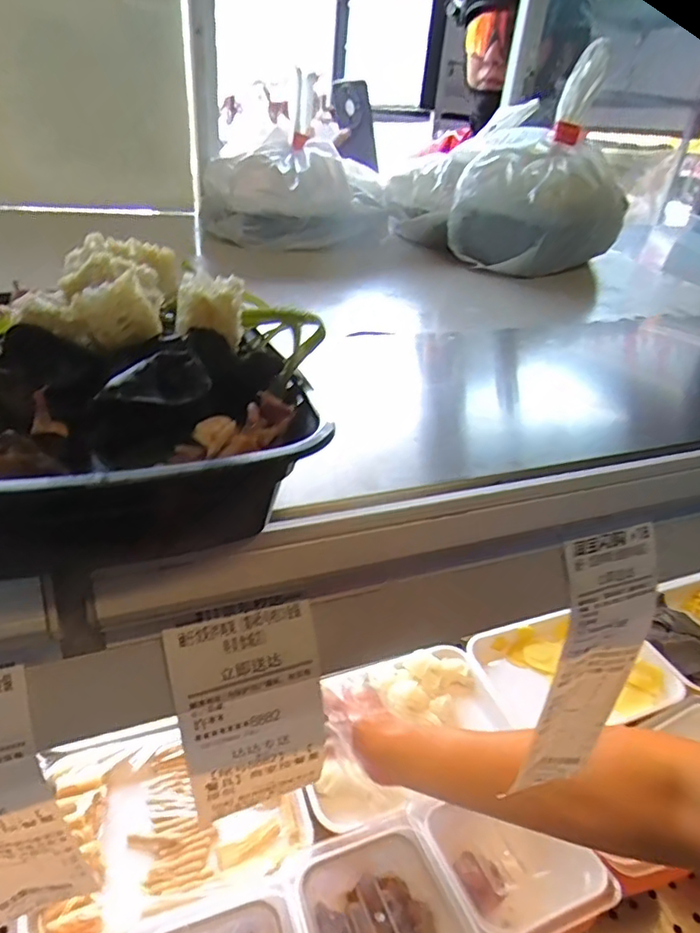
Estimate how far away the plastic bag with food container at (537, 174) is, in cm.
65.0
